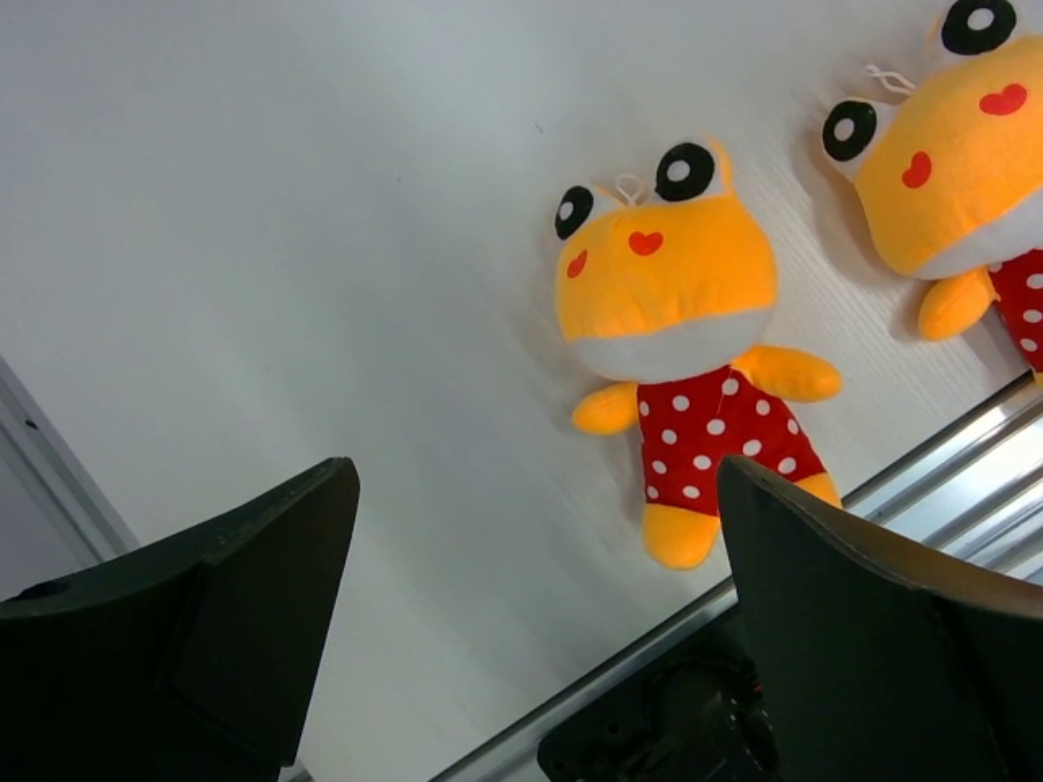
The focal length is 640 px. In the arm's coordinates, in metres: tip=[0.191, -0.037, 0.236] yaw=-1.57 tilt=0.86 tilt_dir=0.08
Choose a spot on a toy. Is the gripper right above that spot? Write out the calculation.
Toy: at (668, 292)
Spot straight below the gripper: (572, 422)
Offset right in the image ≈ 0.045 m
Offset up in the image ≈ 0.061 m
Image right, in the arm's axes = (cos(yaw), sin(yaw)) = (cos(-1.57), sin(-1.57)) = (0.001, -1.000)
Image up, in the arm's axes = (-sin(yaw), cos(yaw)) = (1.000, 0.001)
Move = offset right · image right + offset up · image up = 0.045 · (0.001, -1.000) + 0.061 · (1.000, 0.001) = (0.061, -0.045) m
Goal = tip + move = (0.191, -0.037) + (0.061, -0.045) = (0.252, -0.082) m
Length of the move = √(0.061² + (-0.045)²) = 0.076 m
Lined up (within 0.02 m)? 0.076 ≥ 0.02, so no
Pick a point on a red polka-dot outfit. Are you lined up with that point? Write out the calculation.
Red polka-dot outfit: at (701, 419)
Spot straight below the gripper: (572, 422)
Offset right in the image ≈ 0.063 m
Offset up in the image ≈ 0.005 m
Image right, in the arm's axes = (cos(yaw), sin(yaw)) = (cos(-1.57), sin(-1.57)) = (0.001, -1.000)
Image up, in the arm's axes = (-sin(yaw), cos(yaw)) = (1.000, 0.001)
Move = offset right · image right + offset up · image up = 0.063 · (0.001, -1.000) + 0.005 · (1.000, 0.001) = (0.005, -0.063) m
Goal = tip + move = (0.191, -0.037) + (0.005, -0.063) = (0.196, -0.100) m
Length of the move = √(0.005² + (-0.063)²) = 0.063 m
Lined up (within 0.02 m)? 0.063 ≥ 0.02, so no
